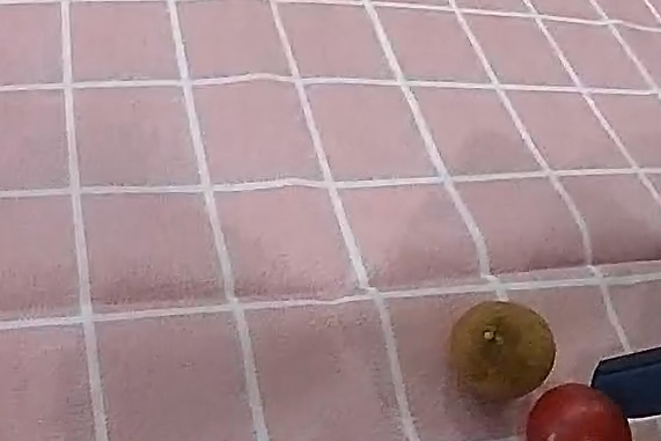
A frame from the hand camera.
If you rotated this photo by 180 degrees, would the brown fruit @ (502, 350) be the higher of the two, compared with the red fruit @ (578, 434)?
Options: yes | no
no
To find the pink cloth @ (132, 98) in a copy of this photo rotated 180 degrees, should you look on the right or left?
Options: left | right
right
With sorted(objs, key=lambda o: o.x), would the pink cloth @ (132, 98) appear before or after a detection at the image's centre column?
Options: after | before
before
